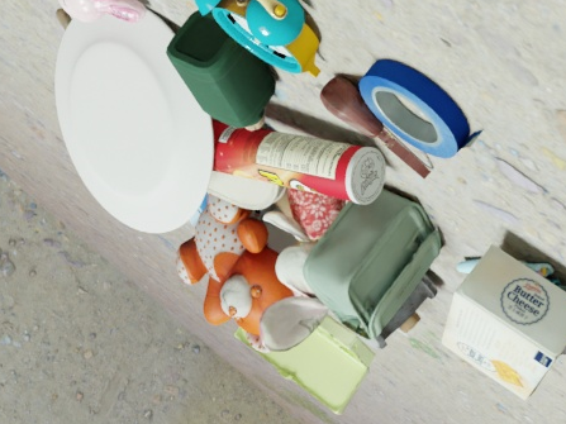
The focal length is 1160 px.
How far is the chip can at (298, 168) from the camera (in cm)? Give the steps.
Edge pixels: (214, 148), (384, 178)
Physical size across the view ≈ 16.3 cm
Size in pixels = sqrt((384 - 214)^2 + (178 - 148)^2) = 173 px
Depth = focal length * physical size / size in pixels = 1160 * 16.3 / 173 = 109.3 cm
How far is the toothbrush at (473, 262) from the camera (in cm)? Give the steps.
Edge pixels: (455, 265), (554, 269)
Physical size across the view ≈ 9.2 cm
Size in pixels = sqrt((554 - 455)^2 + (269 - 265)^2) = 99 px
Depth = focal length * physical size / size in pixels = 1160 * 9.2 / 99 = 107.8 cm
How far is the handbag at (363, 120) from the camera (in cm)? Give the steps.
Edge pixels: (337, 74), (424, 178)
Physical size across the view ≈ 11.2 cm
Size in pixels = sqrt((424 - 337)^2 + (178 - 74)^2) = 136 px
Depth = focal length * physical size / size in pixels = 1160 * 11.2 / 136 = 95.5 cm
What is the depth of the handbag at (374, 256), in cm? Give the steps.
Edge pixels: (422, 207), (334, 314)
Physical size across the view ≈ 13.3 cm
Size in pixels = sqrt((422 - 334)^2 + (314 - 207)^2) = 139 px
Depth = focal length * physical size / size in pixels = 1160 * 13.3 / 139 = 111.0 cm
